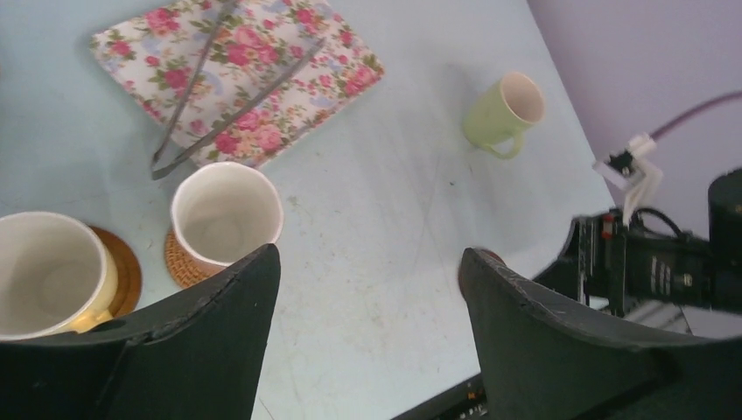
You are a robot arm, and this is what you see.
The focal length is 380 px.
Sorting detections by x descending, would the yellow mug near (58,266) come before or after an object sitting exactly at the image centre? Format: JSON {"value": "after"}
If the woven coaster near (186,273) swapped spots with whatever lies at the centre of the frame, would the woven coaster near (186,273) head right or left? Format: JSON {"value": "right"}
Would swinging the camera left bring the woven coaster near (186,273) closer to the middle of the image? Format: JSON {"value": "yes"}
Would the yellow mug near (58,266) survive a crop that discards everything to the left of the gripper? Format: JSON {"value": "no"}
